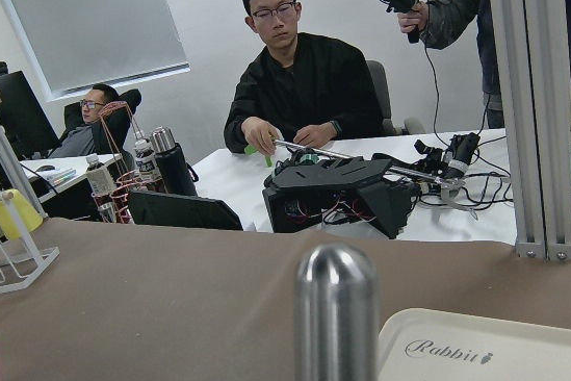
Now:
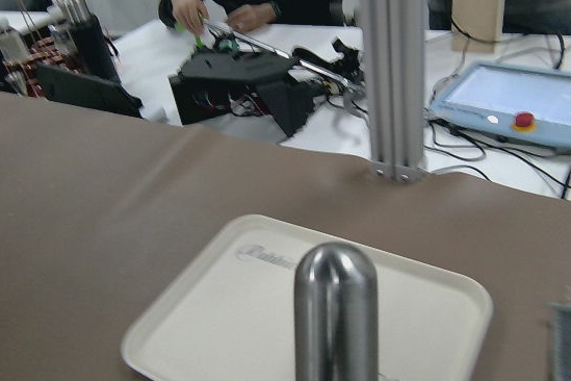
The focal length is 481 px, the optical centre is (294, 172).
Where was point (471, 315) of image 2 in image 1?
out of view
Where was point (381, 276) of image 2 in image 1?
out of view
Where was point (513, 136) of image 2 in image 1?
out of view
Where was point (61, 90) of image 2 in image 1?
[155, 214]
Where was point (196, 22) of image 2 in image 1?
[268, 143]
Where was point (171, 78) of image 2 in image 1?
[264, 191]
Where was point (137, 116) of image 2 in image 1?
[241, 229]
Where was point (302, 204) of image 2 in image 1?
[455, 294]
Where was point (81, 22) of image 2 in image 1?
[167, 150]
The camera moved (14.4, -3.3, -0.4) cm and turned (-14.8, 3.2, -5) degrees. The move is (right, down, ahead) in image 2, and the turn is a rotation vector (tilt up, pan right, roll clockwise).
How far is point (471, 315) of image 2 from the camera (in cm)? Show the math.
Match in image 1: out of view, so can't triangulate
Depth: about 44.4 cm
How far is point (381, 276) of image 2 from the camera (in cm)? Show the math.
Match in image 1: out of view, so can't triangulate
Depth: about 49.9 cm
